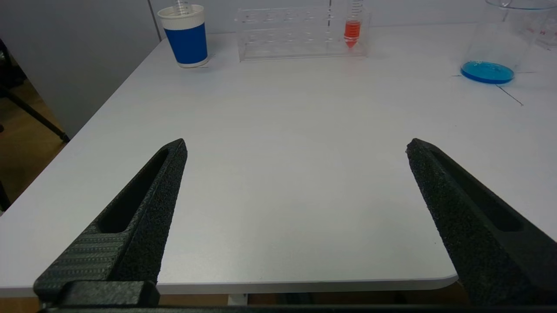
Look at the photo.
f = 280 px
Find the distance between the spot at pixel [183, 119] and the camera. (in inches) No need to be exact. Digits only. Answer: 16
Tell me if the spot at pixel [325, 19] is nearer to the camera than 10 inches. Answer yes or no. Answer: no
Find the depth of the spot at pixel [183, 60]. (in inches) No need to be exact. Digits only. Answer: 20
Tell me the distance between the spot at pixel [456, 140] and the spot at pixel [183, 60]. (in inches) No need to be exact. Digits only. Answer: 18
